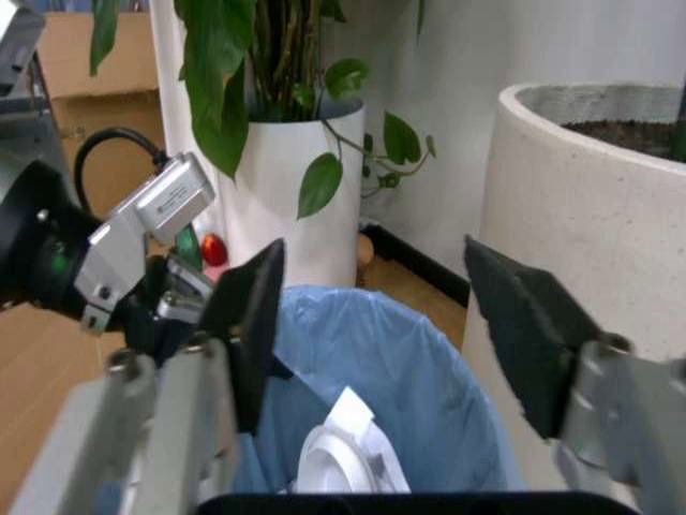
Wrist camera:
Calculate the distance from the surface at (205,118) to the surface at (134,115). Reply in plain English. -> Somewhere around 68.8 cm.
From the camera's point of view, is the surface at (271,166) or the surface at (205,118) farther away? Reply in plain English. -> The surface at (271,166) is farther.
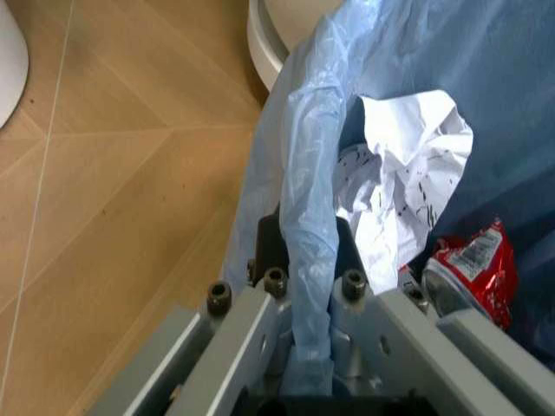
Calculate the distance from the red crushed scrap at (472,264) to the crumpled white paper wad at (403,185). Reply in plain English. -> Somewhere around 5.8 cm.
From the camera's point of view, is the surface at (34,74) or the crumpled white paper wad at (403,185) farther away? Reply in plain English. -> The surface at (34,74) is farther.
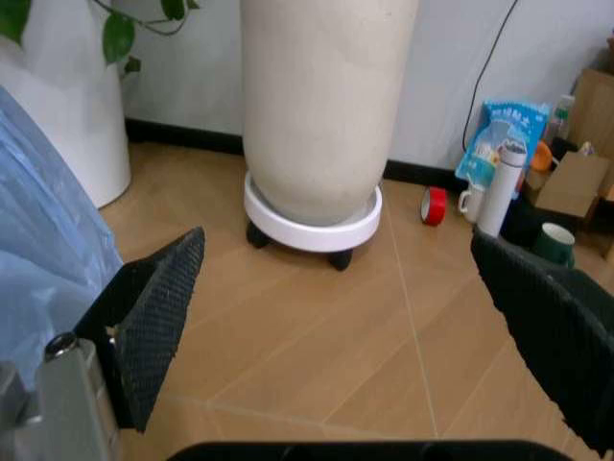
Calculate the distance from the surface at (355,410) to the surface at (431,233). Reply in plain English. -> Somewhere around 57.7 cm.
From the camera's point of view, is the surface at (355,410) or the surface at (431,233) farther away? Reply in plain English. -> The surface at (431,233) is farther.
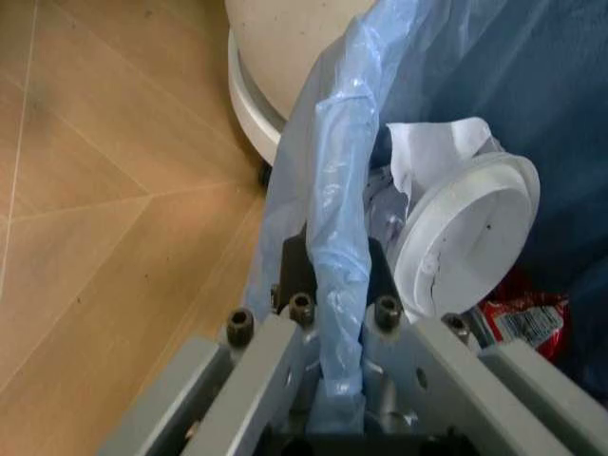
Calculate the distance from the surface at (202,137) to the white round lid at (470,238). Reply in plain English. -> Somewhere around 48.1 cm.
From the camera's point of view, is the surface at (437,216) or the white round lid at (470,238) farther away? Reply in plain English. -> The white round lid at (470,238) is farther.
